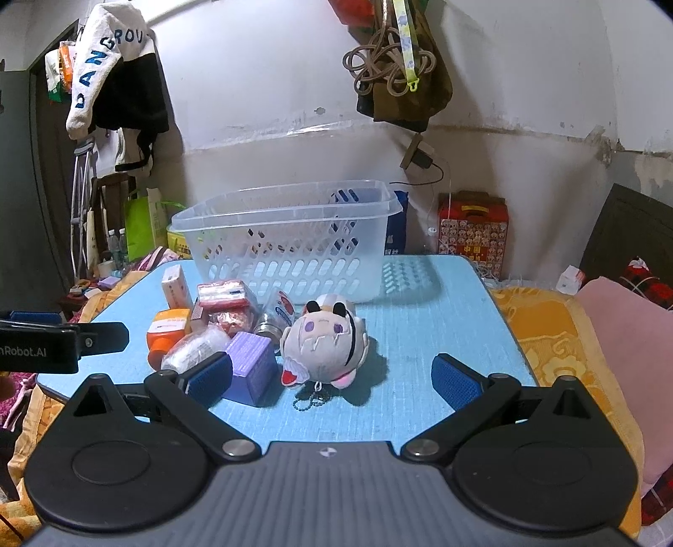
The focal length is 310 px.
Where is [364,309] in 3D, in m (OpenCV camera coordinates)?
(0.039, 0.035, 0.387)

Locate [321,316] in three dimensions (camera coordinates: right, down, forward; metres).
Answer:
(-0.011, 0.030, 0.264)

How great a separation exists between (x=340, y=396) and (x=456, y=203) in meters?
0.97

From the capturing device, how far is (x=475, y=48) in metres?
0.80

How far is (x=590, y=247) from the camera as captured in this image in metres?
0.94

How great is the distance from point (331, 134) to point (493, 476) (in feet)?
3.81

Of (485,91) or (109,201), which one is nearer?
(485,91)

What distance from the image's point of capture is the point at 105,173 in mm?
1287

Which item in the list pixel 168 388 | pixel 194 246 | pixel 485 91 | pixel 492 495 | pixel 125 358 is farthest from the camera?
pixel 485 91

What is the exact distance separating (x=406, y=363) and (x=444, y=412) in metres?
0.07

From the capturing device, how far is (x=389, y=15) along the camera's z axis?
2.079 ft

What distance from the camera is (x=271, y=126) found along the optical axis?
107.9 cm

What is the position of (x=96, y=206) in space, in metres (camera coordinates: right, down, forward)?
(-1.273, -0.401, 1.297)

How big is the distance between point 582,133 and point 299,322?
4.217 feet

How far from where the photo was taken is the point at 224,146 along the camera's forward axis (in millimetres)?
1139

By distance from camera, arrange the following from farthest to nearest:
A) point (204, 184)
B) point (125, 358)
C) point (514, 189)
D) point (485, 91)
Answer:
point (204, 184)
point (514, 189)
point (485, 91)
point (125, 358)

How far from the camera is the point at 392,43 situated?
2.221 feet

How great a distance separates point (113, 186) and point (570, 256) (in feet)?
7.08

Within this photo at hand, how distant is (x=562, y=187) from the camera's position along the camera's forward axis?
0.93 m

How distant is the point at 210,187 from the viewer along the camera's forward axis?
1.23 metres

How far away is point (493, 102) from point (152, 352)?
119.4 centimetres

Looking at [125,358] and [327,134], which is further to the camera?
[327,134]
